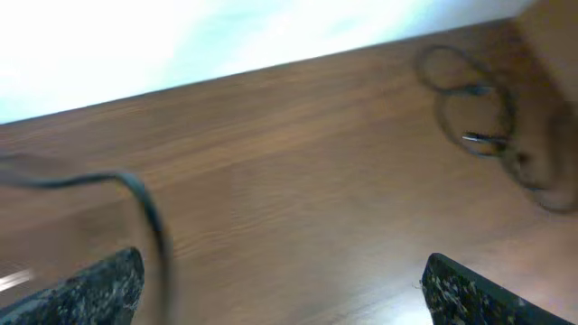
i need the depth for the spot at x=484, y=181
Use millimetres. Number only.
523
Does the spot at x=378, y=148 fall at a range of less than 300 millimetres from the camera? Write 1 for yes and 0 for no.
0
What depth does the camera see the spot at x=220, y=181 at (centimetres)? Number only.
42.8
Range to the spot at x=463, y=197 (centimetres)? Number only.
50.3
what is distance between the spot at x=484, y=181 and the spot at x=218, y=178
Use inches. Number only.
18.3
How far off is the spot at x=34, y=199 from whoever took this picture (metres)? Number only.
0.372
